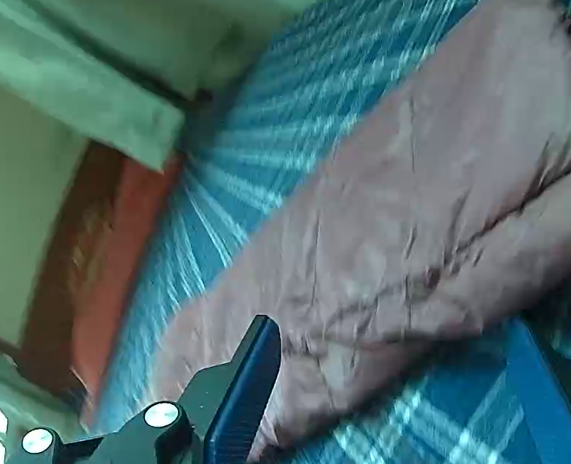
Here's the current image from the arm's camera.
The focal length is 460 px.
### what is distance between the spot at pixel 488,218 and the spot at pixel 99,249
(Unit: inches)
67.2 inches

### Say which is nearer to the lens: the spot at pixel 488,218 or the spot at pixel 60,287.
The spot at pixel 488,218

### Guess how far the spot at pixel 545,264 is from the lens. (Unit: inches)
4.2 inches

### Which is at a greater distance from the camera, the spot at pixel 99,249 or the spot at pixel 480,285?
The spot at pixel 99,249

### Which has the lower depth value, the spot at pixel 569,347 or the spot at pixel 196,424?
The spot at pixel 196,424

